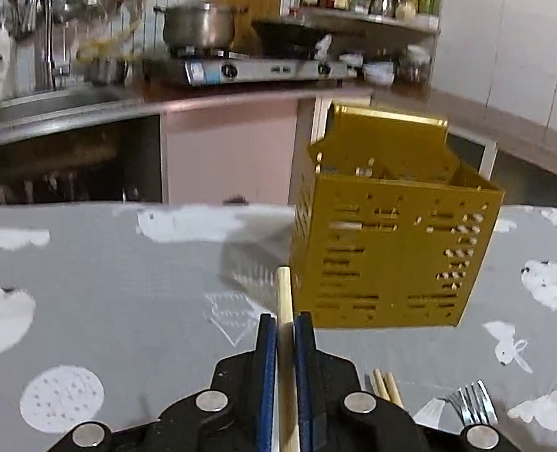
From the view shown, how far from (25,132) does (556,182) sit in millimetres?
1564

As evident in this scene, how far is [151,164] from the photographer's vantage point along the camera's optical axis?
3.613 ft

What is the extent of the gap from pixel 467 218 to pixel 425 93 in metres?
1.58

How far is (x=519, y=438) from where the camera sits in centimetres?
21.6

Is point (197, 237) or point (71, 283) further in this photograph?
point (197, 237)

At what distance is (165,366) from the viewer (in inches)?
10.36

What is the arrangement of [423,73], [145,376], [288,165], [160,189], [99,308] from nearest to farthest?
[145,376], [99,308], [160,189], [288,165], [423,73]

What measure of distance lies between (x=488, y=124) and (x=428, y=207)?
3.967 ft

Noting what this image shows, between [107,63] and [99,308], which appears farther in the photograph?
[107,63]

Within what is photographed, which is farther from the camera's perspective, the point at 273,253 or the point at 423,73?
the point at 423,73

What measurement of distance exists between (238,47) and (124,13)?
1.724 ft

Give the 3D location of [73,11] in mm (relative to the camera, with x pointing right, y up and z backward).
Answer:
(-702, 735, -1077)

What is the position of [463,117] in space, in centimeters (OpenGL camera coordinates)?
(66.4, 39.2, -127.9)

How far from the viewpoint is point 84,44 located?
1196mm

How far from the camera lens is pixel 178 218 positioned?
43.4 cm

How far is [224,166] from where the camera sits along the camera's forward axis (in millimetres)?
1278

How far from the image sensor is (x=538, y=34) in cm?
137.8

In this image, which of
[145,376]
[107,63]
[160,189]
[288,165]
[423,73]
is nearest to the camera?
[145,376]

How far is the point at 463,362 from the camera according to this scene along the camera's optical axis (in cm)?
28.6

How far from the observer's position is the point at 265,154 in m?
1.39

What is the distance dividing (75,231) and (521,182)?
4.470ft

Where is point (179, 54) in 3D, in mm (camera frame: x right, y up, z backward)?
(-331, 572, -1204)

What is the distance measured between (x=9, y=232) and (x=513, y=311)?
0.55m
